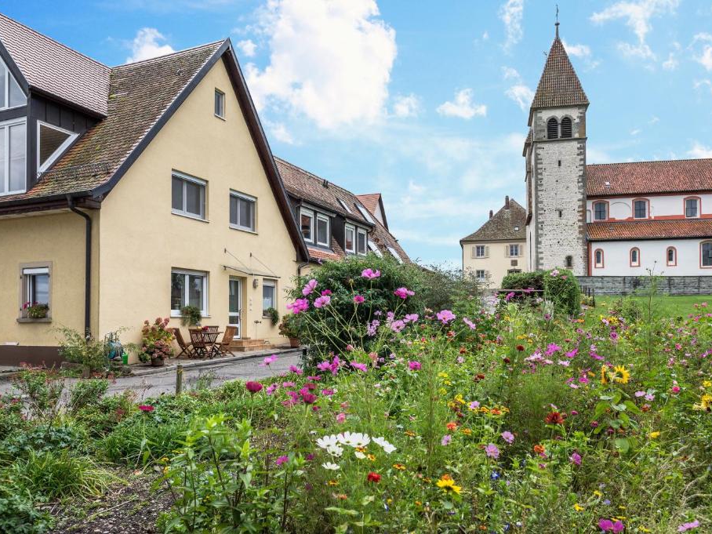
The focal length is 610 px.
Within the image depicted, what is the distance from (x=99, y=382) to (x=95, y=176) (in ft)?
28.5

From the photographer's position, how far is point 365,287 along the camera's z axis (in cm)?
918

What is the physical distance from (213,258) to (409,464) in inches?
604

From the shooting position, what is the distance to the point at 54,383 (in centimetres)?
729

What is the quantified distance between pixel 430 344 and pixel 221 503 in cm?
263

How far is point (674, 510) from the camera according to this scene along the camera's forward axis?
9.55 ft

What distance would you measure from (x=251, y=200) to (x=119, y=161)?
6392 millimetres

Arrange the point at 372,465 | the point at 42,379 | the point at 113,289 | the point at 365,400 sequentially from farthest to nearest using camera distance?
the point at 113,289
the point at 42,379
the point at 365,400
the point at 372,465

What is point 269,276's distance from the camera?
20.3 meters

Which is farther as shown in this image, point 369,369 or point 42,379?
point 42,379

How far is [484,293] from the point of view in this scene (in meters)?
16.9

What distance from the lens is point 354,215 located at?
91.9 feet

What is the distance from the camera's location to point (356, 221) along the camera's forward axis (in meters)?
27.6

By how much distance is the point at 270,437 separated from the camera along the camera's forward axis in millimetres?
3391

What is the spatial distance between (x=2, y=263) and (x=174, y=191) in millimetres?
4541

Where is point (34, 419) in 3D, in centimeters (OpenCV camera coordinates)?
(-303, 144, 567)

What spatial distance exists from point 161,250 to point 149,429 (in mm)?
11073

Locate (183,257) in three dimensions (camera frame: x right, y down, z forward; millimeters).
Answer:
(-4669, -255, 16272)

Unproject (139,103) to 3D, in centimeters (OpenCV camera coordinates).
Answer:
(-590, -446, 1638)

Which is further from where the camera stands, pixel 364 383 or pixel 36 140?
pixel 36 140

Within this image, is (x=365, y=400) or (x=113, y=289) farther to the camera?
(x=113, y=289)

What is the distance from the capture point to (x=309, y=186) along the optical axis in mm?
26565

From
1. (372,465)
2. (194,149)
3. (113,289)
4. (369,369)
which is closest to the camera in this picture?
(372,465)
